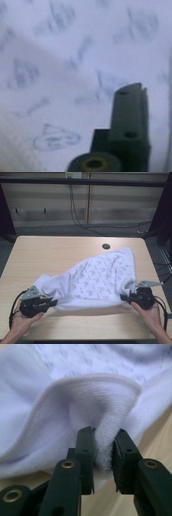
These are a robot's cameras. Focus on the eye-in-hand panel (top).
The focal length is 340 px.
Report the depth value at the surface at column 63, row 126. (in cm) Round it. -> 19cm
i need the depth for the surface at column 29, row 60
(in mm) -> 216mm
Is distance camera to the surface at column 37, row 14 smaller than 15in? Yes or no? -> yes
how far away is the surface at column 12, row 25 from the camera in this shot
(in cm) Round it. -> 23cm
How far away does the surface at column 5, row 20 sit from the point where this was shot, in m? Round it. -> 0.23m
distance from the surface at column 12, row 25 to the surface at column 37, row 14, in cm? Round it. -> 2cm
